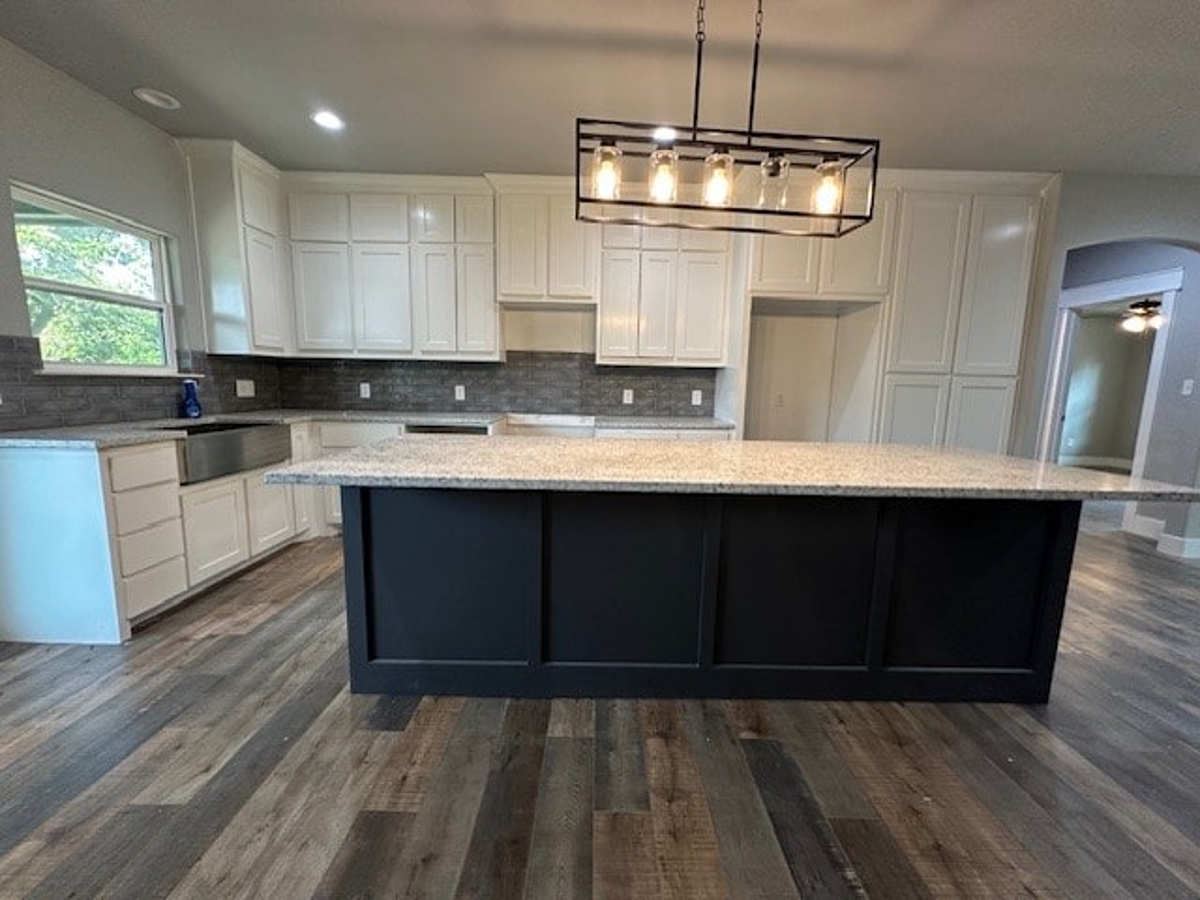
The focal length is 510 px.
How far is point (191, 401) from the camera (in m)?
3.306
